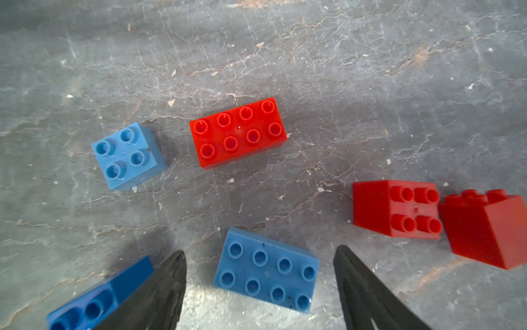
wrist view, fingers at the light-blue lego brick at <266, 269>, up or down? Tell me briefly.
Move down in the image.
Camera distance of the light-blue lego brick at <266, 269>? A rough figure will do. Tell me briefly.
Approximately 12cm.
